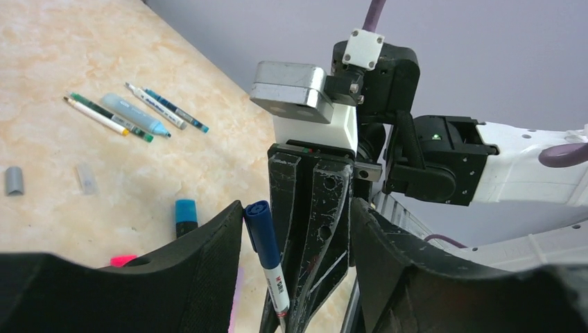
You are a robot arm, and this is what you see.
Fingertips to the blue-capped marker @ 258,214: how far? [inches]
roughly 0.8 inches
How far is the white pen @ 176,121 from where the fingertips are? [inches]
roughly 15.4 inches
The grey cap @ 13,175 is on the left or the right of the end effector?
left
In the direction the gripper is pointing, how far off is the grey cap @ 13,175? [inches]
roughly 4.3 inches
